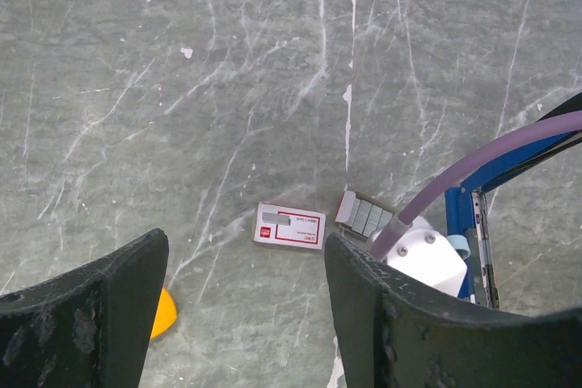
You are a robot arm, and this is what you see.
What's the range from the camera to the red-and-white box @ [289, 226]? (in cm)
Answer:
33.9 centimeters
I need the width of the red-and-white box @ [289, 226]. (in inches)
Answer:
1.4 inches
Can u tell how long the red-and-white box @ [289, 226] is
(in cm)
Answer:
6.8 centimeters
